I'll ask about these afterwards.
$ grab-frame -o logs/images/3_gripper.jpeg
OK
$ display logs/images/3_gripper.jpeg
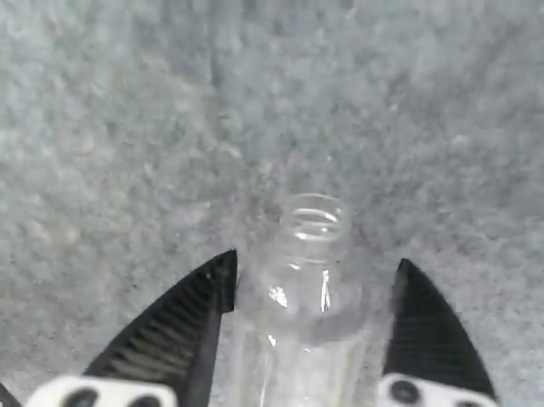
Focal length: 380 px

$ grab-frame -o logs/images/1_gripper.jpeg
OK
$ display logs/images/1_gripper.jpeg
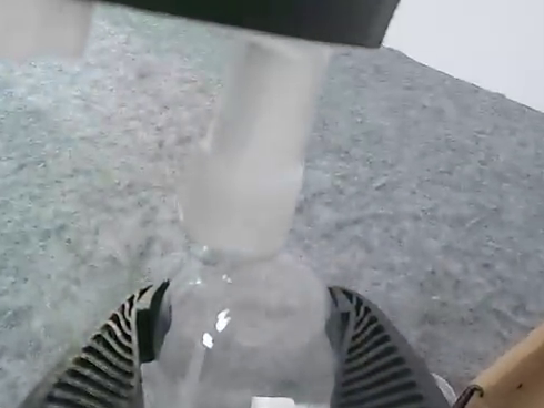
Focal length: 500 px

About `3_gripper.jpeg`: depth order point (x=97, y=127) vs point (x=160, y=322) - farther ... point (x=97, y=127)
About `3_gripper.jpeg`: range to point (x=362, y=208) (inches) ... 4.9
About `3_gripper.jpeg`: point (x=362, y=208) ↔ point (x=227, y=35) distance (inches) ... 2.6
